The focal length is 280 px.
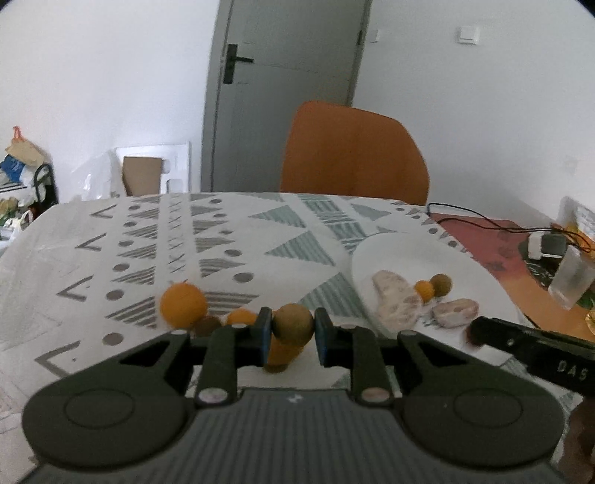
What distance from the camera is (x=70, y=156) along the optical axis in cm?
114.6

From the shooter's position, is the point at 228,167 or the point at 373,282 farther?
the point at 228,167

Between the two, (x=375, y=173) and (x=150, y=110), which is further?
(x=150, y=110)

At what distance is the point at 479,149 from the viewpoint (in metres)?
0.77

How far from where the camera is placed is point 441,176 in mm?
968

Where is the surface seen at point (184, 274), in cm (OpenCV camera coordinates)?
(-10.5, 2.4, 24.8)

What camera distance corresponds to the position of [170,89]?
118.5cm

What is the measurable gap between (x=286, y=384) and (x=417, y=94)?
1280 millimetres

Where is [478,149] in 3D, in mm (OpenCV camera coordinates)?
(649, -350, 780)

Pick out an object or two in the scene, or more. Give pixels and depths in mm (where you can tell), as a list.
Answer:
- dark brown fruit [206,326]
- round olive-brown fruit [293,323]: 130 mm
- large orange [281,356]: 181 mm
- counter [231,238]: 315 mm
- grey door [286,93]: 1391 mm

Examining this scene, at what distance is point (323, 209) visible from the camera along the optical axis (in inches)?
16.81

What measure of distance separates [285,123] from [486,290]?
1.47 metres

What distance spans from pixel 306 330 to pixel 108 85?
1628 mm

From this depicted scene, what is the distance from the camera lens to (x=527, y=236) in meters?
0.56

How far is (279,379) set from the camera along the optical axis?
0.18 metres

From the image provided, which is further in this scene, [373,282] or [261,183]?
[261,183]

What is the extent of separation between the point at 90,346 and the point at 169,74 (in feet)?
4.84

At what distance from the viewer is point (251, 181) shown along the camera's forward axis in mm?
1622
